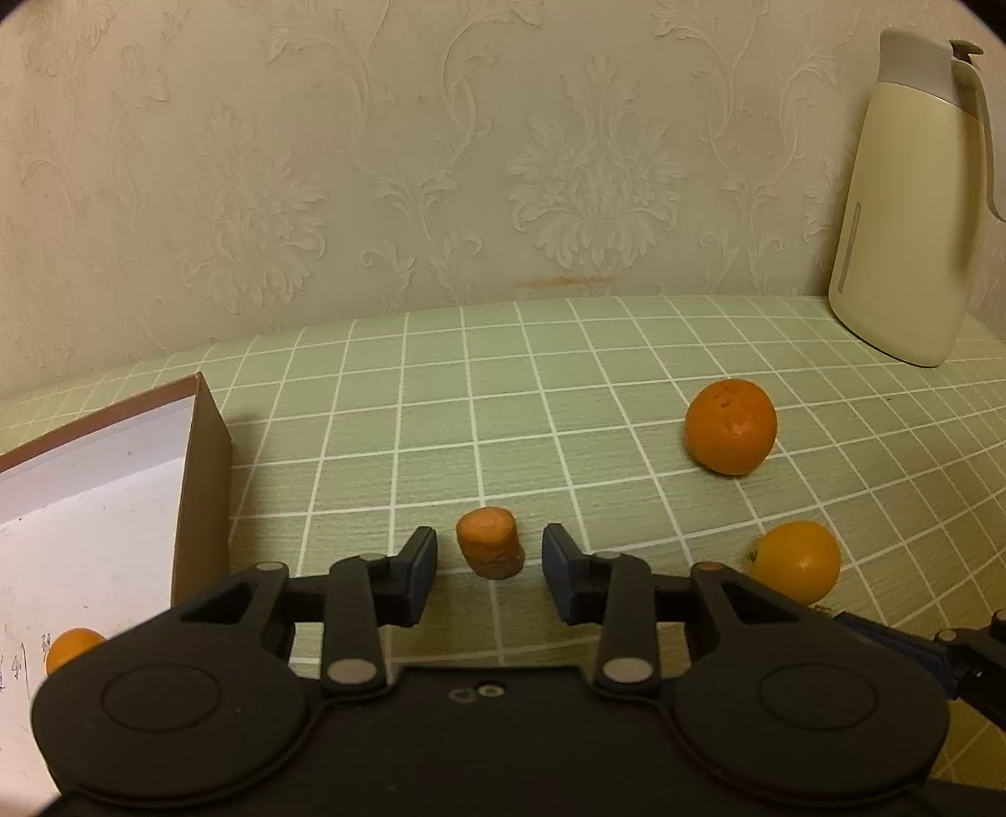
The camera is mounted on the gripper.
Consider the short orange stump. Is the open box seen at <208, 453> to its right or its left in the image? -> left
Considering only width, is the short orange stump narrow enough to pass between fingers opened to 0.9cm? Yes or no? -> no
